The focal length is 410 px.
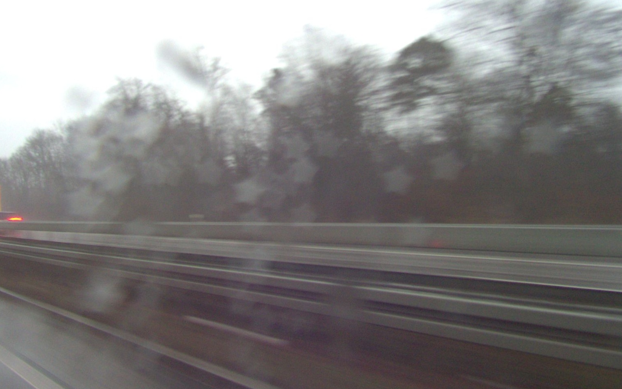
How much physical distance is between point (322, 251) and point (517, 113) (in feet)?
99.7

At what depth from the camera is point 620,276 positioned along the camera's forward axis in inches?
116

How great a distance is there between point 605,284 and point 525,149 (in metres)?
30.4

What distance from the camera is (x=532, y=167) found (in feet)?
99.7

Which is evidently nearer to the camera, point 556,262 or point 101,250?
point 556,262

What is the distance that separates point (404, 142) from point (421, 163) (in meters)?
4.57

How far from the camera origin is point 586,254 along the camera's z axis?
110 inches

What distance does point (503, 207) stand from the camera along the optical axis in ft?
10.0

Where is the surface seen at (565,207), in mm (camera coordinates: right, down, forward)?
(1723, 90, 2932)

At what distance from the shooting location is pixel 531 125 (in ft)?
98.6

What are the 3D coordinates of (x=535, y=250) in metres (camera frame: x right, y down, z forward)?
(1.55, 0.38, 2.96)

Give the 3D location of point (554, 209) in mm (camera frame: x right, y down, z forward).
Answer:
(1690, 105, 2990)

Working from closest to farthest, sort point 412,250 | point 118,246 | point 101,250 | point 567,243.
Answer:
point 567,243 < point 412,250 < point 118,246 < point 101,250

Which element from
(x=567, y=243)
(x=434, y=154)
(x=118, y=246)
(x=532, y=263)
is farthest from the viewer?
(x=434, y=154)

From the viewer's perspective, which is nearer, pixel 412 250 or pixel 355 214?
pixel 412 250

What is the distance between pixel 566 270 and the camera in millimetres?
3127

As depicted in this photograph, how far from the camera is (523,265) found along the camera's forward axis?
10.6ft

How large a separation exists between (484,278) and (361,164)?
35020mm

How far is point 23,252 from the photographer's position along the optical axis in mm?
8614

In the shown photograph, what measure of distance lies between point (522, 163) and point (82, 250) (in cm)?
3039

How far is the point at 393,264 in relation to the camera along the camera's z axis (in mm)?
3687

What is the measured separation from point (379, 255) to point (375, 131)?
34.1 metres

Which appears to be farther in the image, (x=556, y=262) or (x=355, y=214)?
(x=355, y=214)
